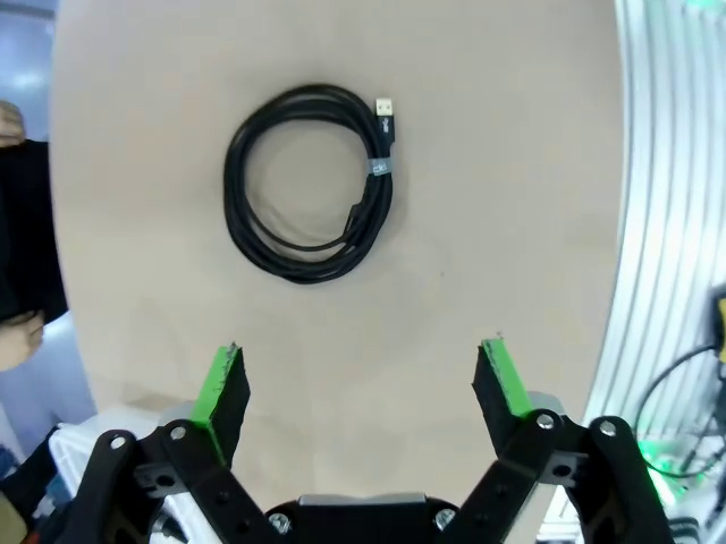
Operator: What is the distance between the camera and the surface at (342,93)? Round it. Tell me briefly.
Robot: The surface at (342,93) is at a depth of 0.29 m.
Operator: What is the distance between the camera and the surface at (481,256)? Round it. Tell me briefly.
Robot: The surface at (481,256) is at a depth of 0.31 m.
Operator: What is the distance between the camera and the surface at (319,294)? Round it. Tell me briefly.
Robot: The surface at (319,294) is at a depth of 0.35 m.
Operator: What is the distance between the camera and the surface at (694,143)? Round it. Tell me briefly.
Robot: The surface at (694,143) is at a depth of 0.35 m.
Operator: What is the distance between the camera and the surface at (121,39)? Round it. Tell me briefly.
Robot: The surface at (121,39) is at a depth of 0.32 m.
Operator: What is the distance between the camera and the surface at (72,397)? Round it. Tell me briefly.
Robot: The surface at (72,397) is at a depth of 1.88 m.
